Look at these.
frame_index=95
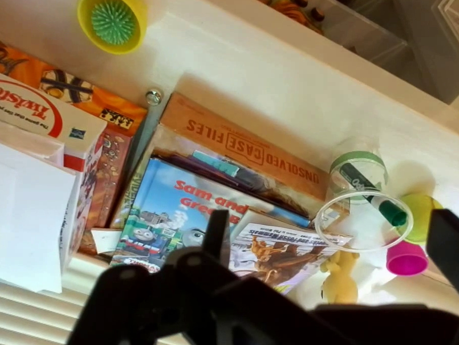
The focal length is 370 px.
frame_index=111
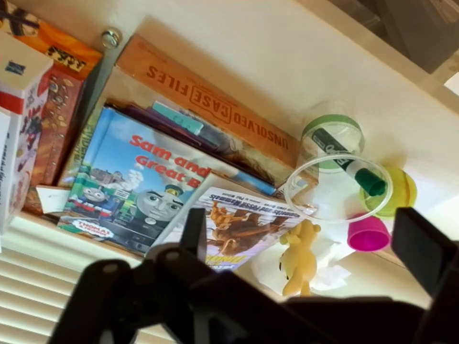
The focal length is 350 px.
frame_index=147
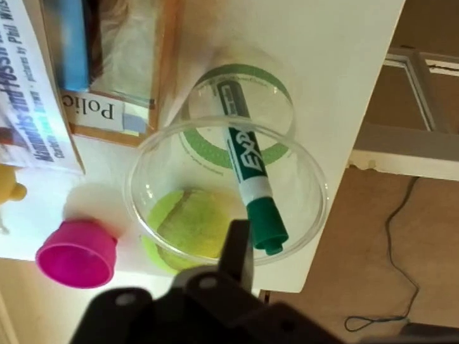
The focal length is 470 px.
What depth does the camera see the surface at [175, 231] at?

approximately 315 millimetres

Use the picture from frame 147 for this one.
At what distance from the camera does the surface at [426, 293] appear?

approximately 1956 millimetres

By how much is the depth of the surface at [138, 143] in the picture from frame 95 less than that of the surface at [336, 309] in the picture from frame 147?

1687 millimetres

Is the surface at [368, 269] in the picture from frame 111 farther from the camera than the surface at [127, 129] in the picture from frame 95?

yes

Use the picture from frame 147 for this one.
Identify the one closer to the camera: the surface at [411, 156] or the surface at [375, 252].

the surface at [411, 156]

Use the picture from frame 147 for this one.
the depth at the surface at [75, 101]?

approximately 254 millimetres

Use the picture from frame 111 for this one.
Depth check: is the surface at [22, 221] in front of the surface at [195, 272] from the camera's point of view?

no

